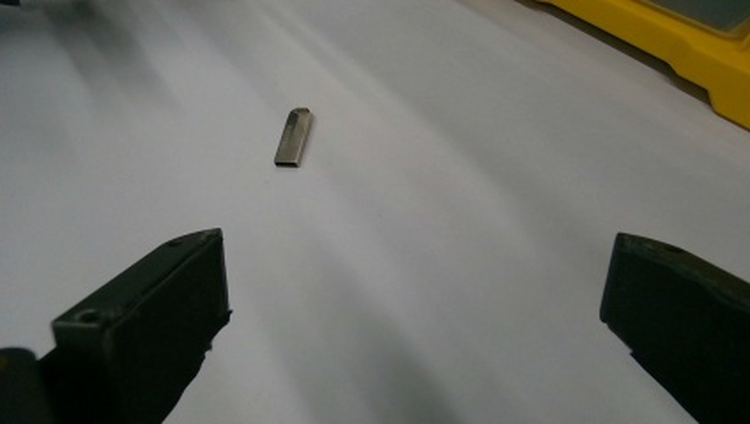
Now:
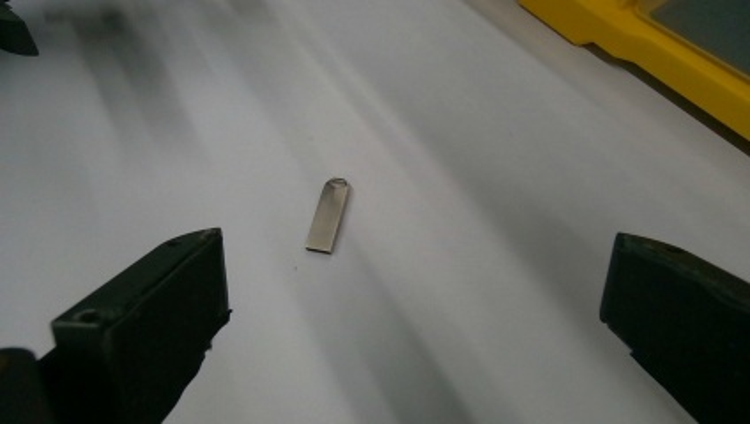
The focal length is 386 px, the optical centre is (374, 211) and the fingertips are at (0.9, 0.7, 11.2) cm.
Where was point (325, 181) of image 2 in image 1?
[290, 111]
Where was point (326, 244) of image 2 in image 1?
[293, 157]
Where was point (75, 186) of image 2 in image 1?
[53, 139]
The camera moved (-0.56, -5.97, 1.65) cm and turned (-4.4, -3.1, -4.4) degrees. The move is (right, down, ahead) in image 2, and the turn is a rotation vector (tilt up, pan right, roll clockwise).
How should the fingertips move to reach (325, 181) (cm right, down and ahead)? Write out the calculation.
Match in image 1: (290, 111)
Lens distortion: small
With the camera's turn undone = (290, 111) rotated by (4.4, 3.1, 4.4) degrees = (319, 74)
Shift in y = 74 - 181 = -107 px
Pixels from centre = 74 - 211 = -137 px
Depth = (focal length * move down - pixels from centre * move ahead) / shift = (386 * (-5.97) - (-137) * 1.65) / (-107) = (-2304.42 - (-226.05)) / (-107) = -2078.37 / (-107) = 19.4 cm
Right of the camera = (x - centre x) * depth / focal length = (325 - 374) * 19.4 / 386 = -2.5 cm
Down from the camera = (y - centre y) * depth / focal length = (181 - 211) * 19.4 / 386 = -1.5 cm
Offset = (right, down, depth) - fingertips = (-2.5, -1.5, 19.4) - (0.9, 0.7, 11.2) = (-3.4, -2.2, 8.2) cm
Between the fingers? no
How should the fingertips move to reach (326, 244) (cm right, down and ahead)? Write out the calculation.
Match in image 1: (293, 157)
Lens distortion: small
With the camera's turn undone = (293, 157) rotated by (4.4, 3.1, 4.4) degrees = (319, 122)
Shift in y = 122 - 244 = -122 px
Pixels from centre = 122 - 211 = -89 px
Depth = (focal length * move down - pixels from centre * move ahead) / shift = (386 * (-5.97) - (-89) * 1.65) / (-122) = (-2304.42 - (-146.85)) / (-122) = -2157.57 / (-122) = 17.7 cm
Right of the camera = (x - centre x) * depth / focal length = (326 - 374) * 17.7 / 386 = -2.2 cm
Down from the camera = (y - centre y) * depth / focal length = (244 - 211) * 17.7 / 386 = 1.5 cm
Offset = (right, down, depth) - fingertips = (-2.2, 1.5, 17.7) - (0.9, 0.7, 11.2) = (-3.1, 0.8, 6.5) cm
Between the fingers? no
